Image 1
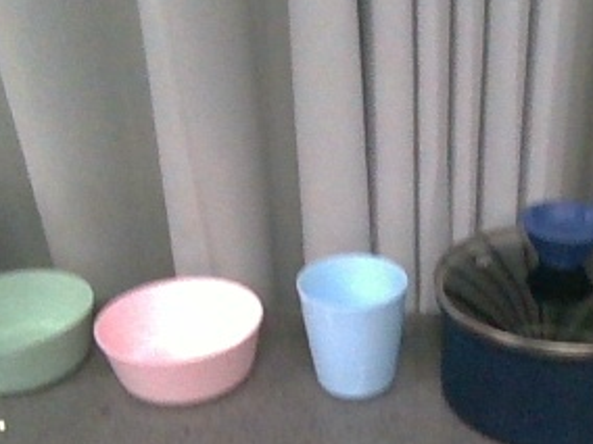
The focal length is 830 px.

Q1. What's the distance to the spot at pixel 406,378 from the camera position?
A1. approx. 602 mm

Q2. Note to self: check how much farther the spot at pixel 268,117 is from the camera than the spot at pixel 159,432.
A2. approx. 97 mm

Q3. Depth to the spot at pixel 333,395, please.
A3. approx. 588 mm

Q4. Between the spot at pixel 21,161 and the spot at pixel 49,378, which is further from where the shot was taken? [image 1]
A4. the spot at pixel 21,161

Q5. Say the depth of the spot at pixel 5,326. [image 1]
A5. approx. 686 mm

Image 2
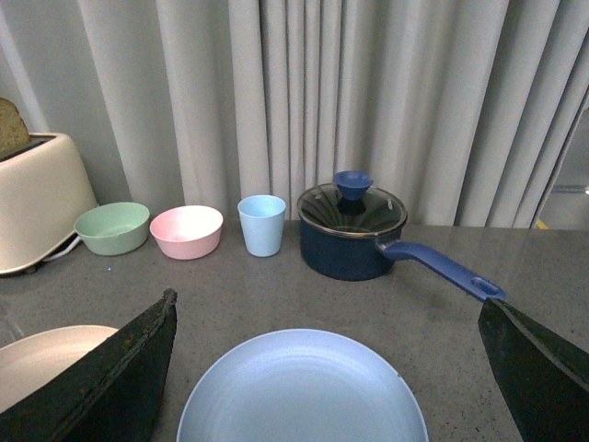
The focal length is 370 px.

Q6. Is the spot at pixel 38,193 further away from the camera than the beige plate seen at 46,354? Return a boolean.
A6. true

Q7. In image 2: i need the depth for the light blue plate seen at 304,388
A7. approx. 390 mm

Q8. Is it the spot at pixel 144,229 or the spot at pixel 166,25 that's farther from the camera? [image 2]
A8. the spot at pixel 144,229

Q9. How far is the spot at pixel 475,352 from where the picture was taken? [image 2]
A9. approx. 437 mm

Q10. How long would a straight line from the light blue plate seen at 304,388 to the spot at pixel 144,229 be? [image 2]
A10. approx. 395 mm

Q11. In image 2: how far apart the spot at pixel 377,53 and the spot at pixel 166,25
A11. approx. 319 mm

